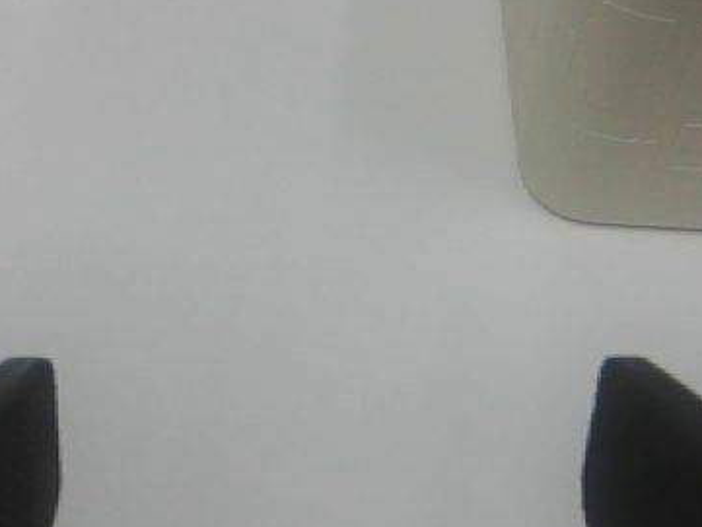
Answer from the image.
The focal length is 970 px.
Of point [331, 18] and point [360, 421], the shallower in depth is point [360, 421].
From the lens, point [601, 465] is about 4.7 inches away.
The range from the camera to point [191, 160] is 18.4 inches.
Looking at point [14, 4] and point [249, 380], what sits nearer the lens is point [249, 380].
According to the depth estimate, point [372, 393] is 15.8 inches from the camera.
